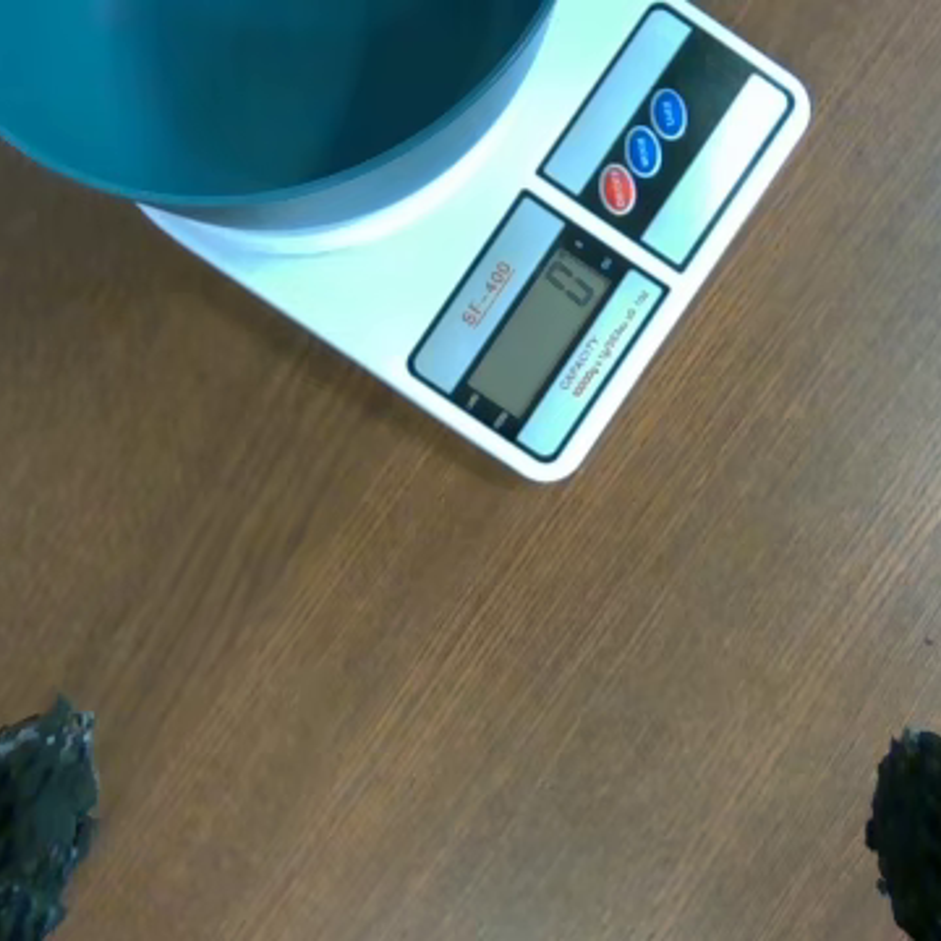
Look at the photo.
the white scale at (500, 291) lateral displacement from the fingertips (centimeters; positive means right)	0.1
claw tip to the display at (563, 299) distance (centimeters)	19.4
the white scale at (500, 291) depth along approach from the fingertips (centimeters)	19.3
